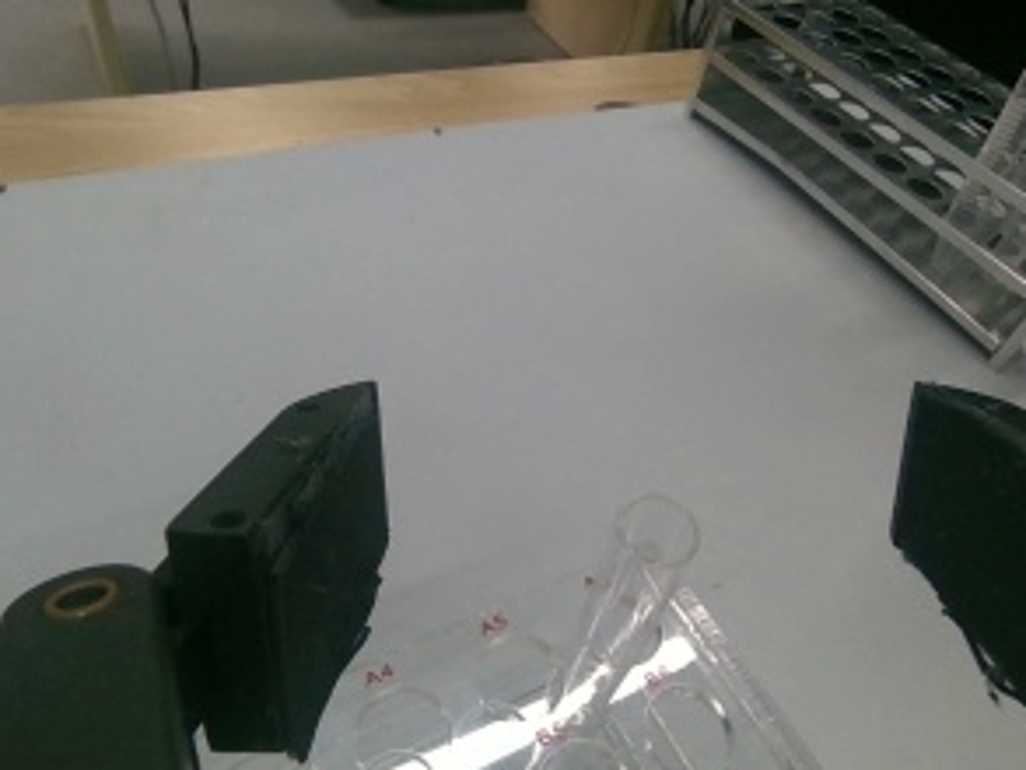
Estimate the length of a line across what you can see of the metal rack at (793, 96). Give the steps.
Actual span ≈ 10.8 cm
Edge pixels: (858, 232), (986, 79)
Span in pixels = √((986 - 858)² + (232 - 79)²) = 199 px
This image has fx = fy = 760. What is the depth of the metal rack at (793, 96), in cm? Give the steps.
Depth = focal length · actual span / span in pixels = 760 · 10.8 / 199 = 41.2 cm
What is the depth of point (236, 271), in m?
0.308
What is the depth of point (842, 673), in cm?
24.0
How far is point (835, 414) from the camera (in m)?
0.319
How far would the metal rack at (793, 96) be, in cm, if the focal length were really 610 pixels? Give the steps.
Depth = focal length · actual span / span in pixels = 610 · 10.8 / 199 = 33.1 cm
